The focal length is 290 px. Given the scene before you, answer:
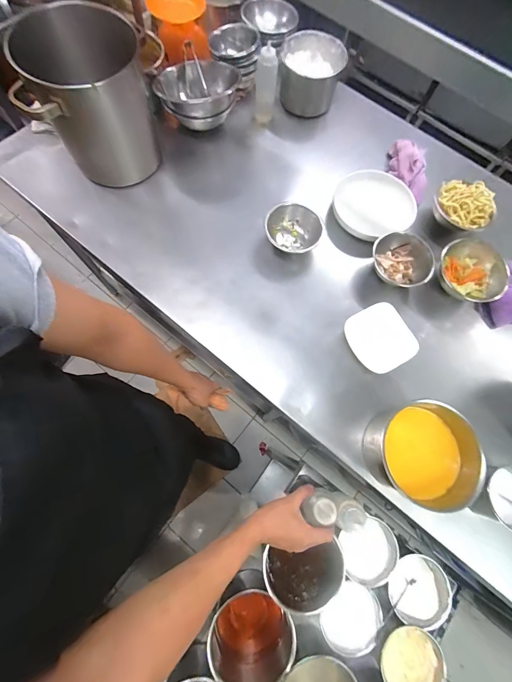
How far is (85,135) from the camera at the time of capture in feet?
2.283

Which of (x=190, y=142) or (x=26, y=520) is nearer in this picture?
(x=26, y=520)

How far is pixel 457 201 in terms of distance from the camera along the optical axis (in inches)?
29.71

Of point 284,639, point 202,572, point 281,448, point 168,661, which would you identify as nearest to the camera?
point 168,661

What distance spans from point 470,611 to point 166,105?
229.0 centimetres

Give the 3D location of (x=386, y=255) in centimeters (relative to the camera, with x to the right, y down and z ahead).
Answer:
(33.5, -22.1, 75.8)

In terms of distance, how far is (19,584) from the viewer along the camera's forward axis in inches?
18.00

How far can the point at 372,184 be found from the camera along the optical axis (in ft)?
2.698

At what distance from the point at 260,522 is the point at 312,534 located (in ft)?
0.313

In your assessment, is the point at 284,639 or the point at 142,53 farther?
the point at 142,53

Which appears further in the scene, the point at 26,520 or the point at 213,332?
the point at 213,332

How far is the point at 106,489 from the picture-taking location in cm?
55.9

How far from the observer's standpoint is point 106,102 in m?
0.621

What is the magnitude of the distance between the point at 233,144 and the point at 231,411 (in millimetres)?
1117

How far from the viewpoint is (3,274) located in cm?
21.8

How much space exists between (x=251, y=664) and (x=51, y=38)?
4.780 ft

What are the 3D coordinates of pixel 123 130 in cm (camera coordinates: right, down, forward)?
(-31.4, -49.9, 69.7)

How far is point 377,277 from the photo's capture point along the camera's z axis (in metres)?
0.779

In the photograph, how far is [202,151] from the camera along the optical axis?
34.41 inches

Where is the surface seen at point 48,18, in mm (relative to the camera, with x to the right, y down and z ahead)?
(-473, -736, 671)

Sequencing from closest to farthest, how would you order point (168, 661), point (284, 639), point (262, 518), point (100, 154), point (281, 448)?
1. point (168, 661)
2. point (262, 518)
3. point (284, 639)
4. point (100, 154)
5. point (281, 448)

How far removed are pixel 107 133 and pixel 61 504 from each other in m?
0.800

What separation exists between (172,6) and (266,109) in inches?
15.15
